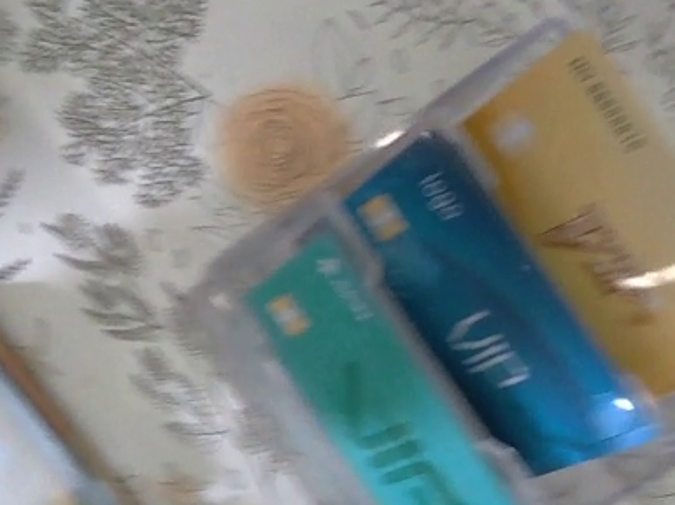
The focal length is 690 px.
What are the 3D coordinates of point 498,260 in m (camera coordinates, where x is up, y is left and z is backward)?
(-0.002, -0.038, -0.164)

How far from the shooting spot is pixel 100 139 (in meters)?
0.215

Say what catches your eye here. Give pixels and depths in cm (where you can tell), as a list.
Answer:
- credit cards [500, 327]: 16.9 cm
- clear plastic box [589, 484]

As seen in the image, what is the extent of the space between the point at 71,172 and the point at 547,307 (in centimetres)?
14.8

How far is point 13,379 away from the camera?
20.1cm

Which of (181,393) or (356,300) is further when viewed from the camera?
(181,393)

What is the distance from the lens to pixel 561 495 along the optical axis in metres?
0.174

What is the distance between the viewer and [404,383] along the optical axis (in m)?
0.171

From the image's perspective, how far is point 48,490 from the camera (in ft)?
0.635

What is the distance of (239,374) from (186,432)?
0.079 ft

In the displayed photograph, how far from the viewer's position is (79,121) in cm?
21.6

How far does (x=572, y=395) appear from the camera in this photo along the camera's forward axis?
165 millimetres

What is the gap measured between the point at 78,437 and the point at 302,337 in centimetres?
8.2

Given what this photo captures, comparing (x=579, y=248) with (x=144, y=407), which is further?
(x=144, y=407)

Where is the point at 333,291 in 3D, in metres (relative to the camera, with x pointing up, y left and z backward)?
(-0.010, 0.001, -0.173)

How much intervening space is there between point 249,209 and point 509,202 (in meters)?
0.082

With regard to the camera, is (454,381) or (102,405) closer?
(454,381)

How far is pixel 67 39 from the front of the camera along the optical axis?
0.715 ft
